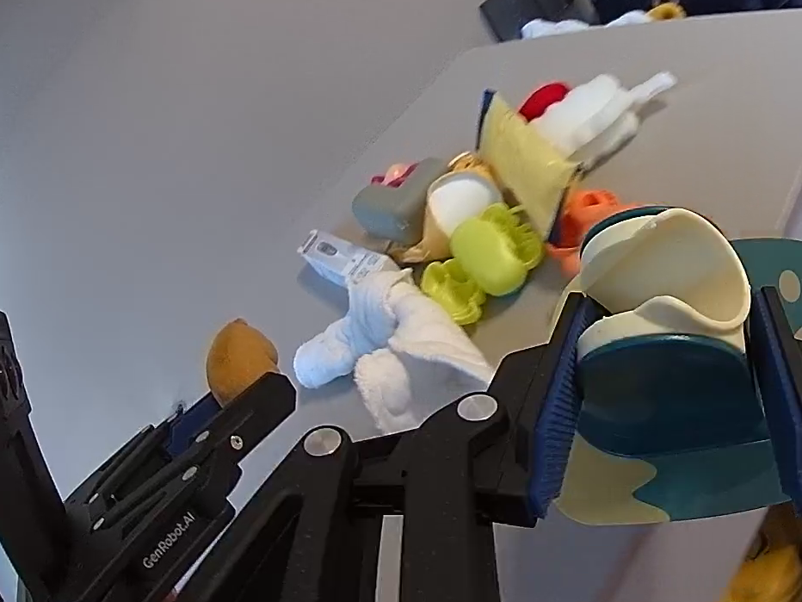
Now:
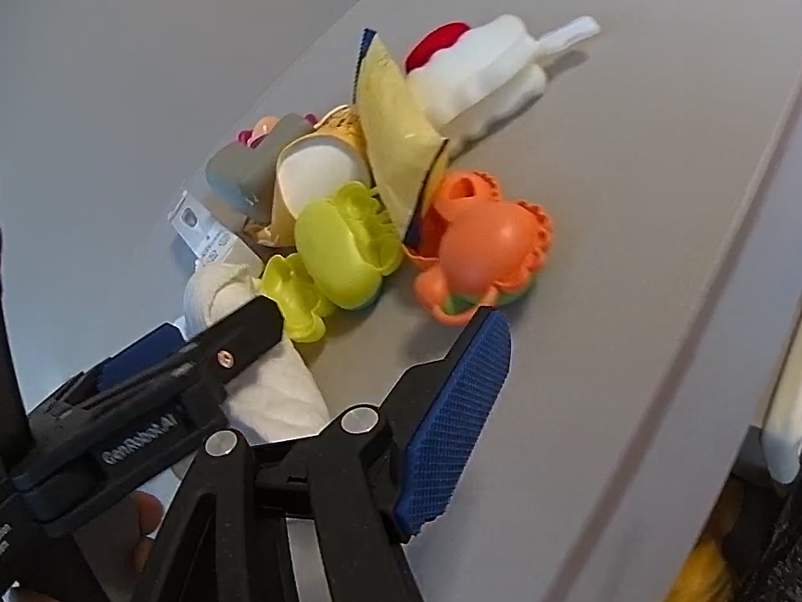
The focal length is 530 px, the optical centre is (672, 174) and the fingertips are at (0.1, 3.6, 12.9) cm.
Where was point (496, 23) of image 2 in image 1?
[596, 81]
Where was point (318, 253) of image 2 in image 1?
[475, 257]
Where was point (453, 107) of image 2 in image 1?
[570, 145]
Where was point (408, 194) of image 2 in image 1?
[550, 205]
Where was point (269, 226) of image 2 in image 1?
[418, 245]
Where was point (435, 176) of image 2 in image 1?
[571, 191]
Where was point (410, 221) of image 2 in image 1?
[552, 225]
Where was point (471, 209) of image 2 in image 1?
[599, 212]
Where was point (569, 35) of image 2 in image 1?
[652, 88]
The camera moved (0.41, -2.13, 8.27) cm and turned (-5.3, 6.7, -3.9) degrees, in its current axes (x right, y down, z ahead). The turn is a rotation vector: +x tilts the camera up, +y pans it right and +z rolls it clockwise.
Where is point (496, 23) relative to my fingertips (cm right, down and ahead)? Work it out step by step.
Same point in image 1: (596, 81)
Lens distortion: too large to triangulate
Depth by eye: about 25.8 cm
Right of the camera: about -9.1 cm
Down from the camera: about -7.9 cm
From the fingertips = (right, down, depth) - fingertips = (-9.1, -7.9, 25.8) - (0.1, 3.6, 12.9) = (-9.2, -11.5, 12.9) cm
Between the fingers? no
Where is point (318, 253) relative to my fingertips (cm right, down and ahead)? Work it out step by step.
Same point in image 1: (475, 257)
Lens distortion: too large to triangulate
Depth by eye: about 18.2 cm
Right of the camera: about -14.6 cm
Down from the camera: about 3.3 cm
From the fingertips = (right, down, depth) - fingertips = (-14.6, 3.3, 18.2) - (0.1, 3.6, 12.9) = (-14.7, -0.3, 5.3) cm
Between the fingers? no
